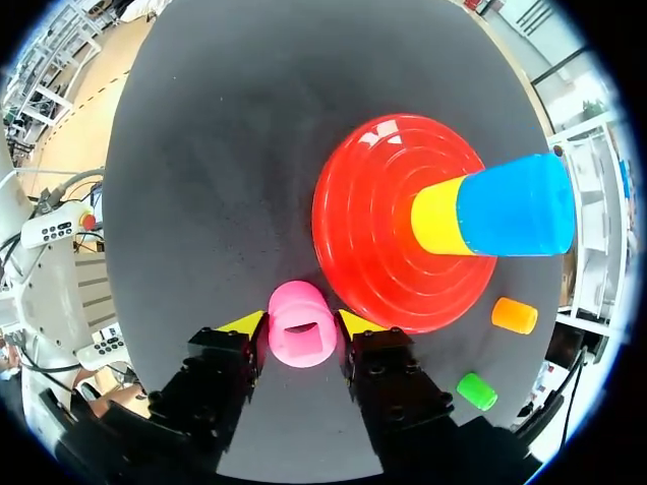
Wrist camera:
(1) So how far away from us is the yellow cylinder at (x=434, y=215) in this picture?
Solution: 11.3 cm
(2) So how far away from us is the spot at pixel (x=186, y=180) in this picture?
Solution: 13.8 cm
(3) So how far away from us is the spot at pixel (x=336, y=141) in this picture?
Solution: 14.9 cm
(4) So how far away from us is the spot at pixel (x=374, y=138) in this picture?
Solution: 13.1 cm
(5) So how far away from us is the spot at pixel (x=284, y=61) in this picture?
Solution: 14.1 cm
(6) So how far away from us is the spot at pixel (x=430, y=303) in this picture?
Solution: 13.8 cm
